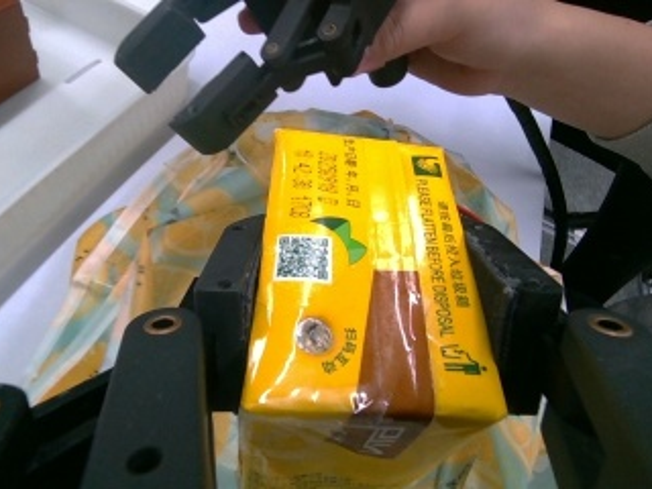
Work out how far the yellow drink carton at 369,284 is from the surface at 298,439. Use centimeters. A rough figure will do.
3cm
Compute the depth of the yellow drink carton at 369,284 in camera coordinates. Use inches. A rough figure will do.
3in
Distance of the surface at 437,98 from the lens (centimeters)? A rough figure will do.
40cm
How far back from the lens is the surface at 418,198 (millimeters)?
98mm
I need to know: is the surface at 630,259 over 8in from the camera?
Yes
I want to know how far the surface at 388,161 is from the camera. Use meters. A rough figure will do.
0.10m
